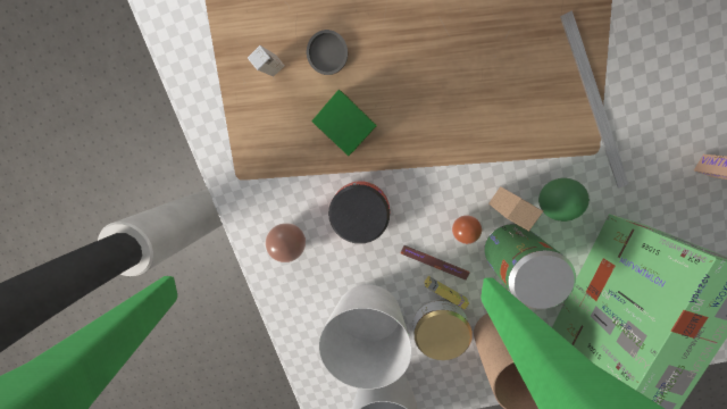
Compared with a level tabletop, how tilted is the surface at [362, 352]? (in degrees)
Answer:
82°
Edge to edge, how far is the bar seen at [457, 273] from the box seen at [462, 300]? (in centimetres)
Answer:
1.7 cm
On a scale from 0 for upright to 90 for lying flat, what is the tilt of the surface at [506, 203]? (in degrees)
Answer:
0°
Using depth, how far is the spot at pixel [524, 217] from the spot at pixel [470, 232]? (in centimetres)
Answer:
7.0 cm
